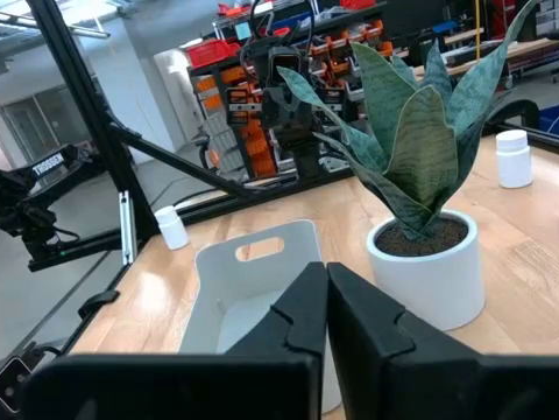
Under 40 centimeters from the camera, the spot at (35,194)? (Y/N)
N

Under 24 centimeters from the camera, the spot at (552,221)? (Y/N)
N

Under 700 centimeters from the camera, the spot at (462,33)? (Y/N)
Y

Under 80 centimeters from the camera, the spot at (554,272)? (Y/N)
Y

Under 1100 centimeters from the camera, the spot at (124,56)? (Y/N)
Y

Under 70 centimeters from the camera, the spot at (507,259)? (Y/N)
Y

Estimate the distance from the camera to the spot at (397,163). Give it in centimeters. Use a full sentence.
The depth of the spot at (397,163) is 25.6 centimeters.

